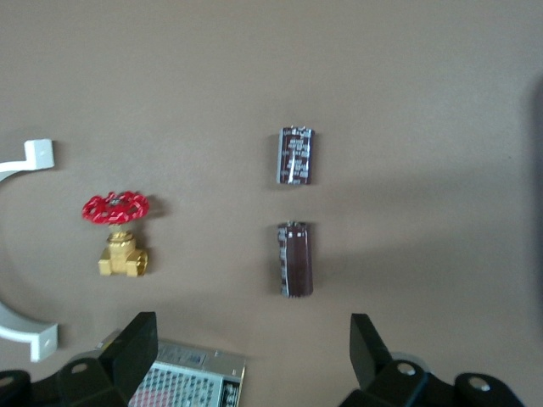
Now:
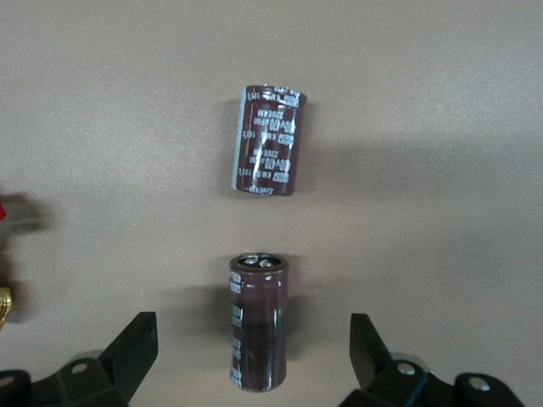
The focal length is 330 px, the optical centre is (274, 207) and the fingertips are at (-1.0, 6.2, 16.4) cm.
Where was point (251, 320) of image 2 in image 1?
[291, 254]
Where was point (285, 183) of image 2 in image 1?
[306, 177]
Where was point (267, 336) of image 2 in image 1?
[301, 263]
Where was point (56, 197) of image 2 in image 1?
[173, 195]
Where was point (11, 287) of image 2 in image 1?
[147, 252]
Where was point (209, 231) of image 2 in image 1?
[263, 210]
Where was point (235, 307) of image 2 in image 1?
[282, 248]
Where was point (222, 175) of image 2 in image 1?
[269, 177]
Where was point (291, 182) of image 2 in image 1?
[309, 177]
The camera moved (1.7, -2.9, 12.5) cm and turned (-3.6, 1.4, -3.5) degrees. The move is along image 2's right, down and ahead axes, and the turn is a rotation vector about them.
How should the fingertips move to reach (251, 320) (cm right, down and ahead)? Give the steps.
In image 1: (291, 254)
Lens distortion: small
Corrected for the turn = (291, 254) rotated by (3.6, -1.4, 3.5) degrees = (281, 234)
Parallax in y = 234 - 320 = -86 px
Pixels from centre = 234 - 207 = 27 px
Depth = (focal length * move down - pixels from centre * move ahead) / parallax = (330 * (-2.9) - 27 * 12.5) / (-86) = (-957 - 337.5) / (-86) = -1294.5 / (-86) = 15.1 cm
Right of the camera = (x - centre x) * depth / focal length = (251 - 274) * 15.1 / 330 = -1.1 cm
Down from the camera = (y - centre y) * depth / focal length = (320 - 207) * 15.1 / 330 = 5.2 cm
From the fingertips = (right, down, depth) - fingertips = (-1.1, 5.2, 15.1) - (-1.0, 6.2, 16.4) = (-0.1, -1.0, -1.3) cm
Between the fingers? maybe
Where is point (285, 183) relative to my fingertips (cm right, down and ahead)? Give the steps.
In image 1: (306, 177)
Lens distortion: small
Corrected for the turn = (306, 177) rotated by (3.6, -1.4, 3.5) degrees = (301, 158)
Parallax in y = 158 - 183 = -25 px
Pixels from centre = 158 - 207 = -49 px
Depth = (focal length * move down - pixels from centre * move ahead) / parallax = (330 * (-2.9) - (-49) * 12.5) / (-25) = (-957 - (-612.5)) / (-25) = -344.5 / (-25) = 13.8 cm
Right of the camera = (x - centre x) * depth / focal length = (285 - 274) * 13.8 / 330 = 0.5 cm
Down from the camera = (y - centre y) * depth / focal length = (183 - 207) * 13.8 / 330 = -1.0 cm
From the fingertips = (right, down, depth) - fingertips = (0.5, -1.0, 13.8) - (-1.0, 6.2, 16.4) = (1.5, -7.2, -2.6) cm
Between the fingers? no
